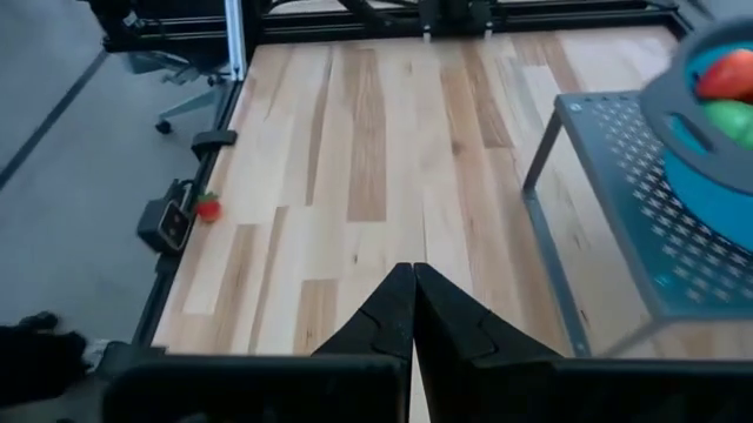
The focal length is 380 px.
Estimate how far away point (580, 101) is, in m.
0.347
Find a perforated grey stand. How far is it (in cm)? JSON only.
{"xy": [691, 270], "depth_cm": 24.3}
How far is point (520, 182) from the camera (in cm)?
47.2
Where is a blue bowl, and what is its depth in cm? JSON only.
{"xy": [720, 205], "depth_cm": 23.0}
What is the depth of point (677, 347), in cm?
34.6
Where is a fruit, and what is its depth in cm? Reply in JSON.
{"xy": [207, 209], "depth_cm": 45.0}
